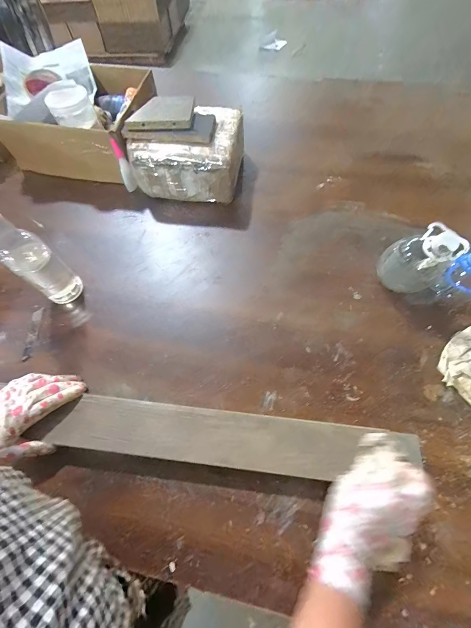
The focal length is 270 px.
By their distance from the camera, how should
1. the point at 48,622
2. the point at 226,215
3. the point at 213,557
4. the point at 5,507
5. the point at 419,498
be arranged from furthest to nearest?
the point at 226,215 > the point at 213,557 > the point at 419,498 > the point at 5,507 > the point at 48,622

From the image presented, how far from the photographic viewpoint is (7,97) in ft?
1.983

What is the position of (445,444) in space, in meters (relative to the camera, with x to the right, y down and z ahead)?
(0.306, 0.190, 0.394)

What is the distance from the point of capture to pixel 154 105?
0.578 meters

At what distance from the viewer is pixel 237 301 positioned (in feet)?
1.666

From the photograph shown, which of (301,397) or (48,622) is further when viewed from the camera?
(301,397)

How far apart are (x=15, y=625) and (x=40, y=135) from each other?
782 mm

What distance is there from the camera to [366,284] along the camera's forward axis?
510 millimetres

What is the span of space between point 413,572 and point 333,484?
0.471 ft

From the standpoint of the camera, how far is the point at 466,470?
380mm

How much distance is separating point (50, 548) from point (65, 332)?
366mm

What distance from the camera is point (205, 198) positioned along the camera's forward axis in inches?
23.47

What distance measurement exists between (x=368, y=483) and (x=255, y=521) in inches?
6.23

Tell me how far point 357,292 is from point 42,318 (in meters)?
0.591

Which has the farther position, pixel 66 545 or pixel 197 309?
pixel 197 309

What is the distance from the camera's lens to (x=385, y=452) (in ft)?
1.125

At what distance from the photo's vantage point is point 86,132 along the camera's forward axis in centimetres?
56.4

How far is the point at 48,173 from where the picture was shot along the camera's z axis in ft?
2.228

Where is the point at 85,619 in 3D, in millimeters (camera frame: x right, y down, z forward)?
(-103, 210, 187)

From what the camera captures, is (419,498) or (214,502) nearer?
(419,498)

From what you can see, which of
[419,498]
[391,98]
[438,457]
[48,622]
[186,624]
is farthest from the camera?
[186,624]

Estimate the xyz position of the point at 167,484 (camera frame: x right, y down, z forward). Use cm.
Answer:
(-9.7, 24.4, 38.8)

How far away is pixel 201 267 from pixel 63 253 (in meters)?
0.304
